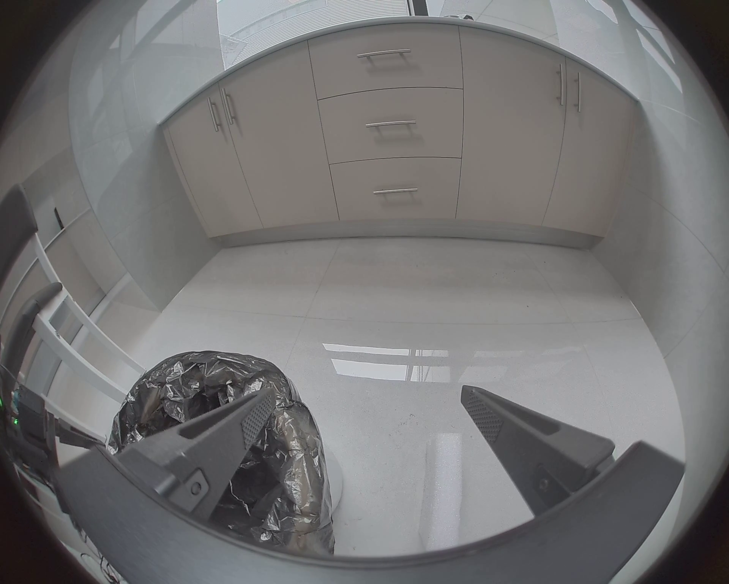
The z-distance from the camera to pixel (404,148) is 53.4 cm.
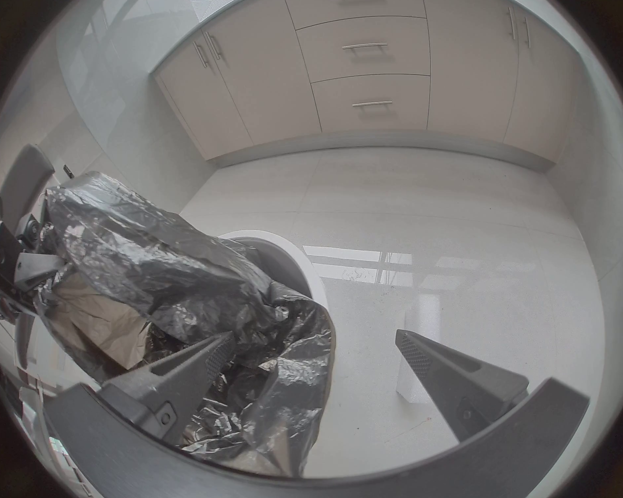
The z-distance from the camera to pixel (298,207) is 58.5 cm.
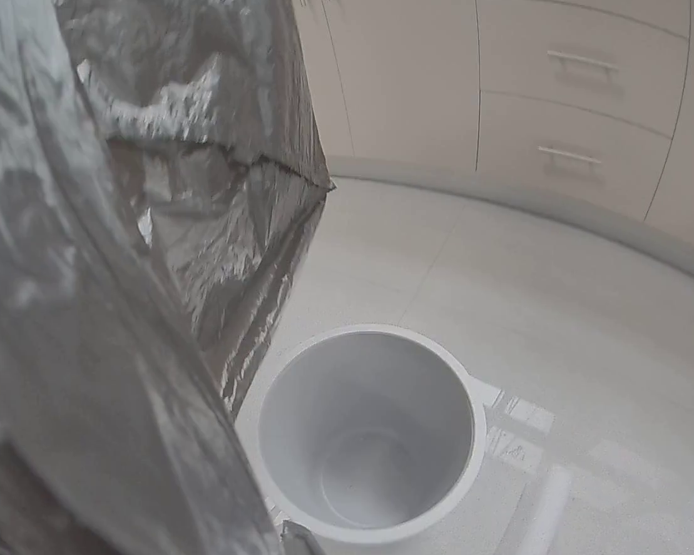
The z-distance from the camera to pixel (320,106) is 97.9 cm.
